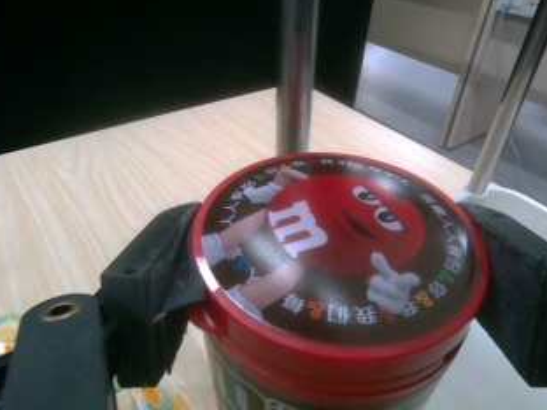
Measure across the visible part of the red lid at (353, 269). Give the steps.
Real size: about 5.6 cm
Edges: (197, 263), (486, 275)
Size in pixels = sqrt((486 - 197)^2 + (275 - 263)^2) = 289 px
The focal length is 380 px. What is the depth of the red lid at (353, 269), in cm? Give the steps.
Depth = focal length * real size / size in pixels = 380 * 5.6 / 289 = 7.4 cm
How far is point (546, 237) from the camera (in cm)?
25.1
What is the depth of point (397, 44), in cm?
157.2
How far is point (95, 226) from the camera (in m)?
0.33
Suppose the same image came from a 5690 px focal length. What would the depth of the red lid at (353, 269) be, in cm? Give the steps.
Depth = focal length * real size / size in pixels = 5690 * 5.6 / 289 = 110.3 cm
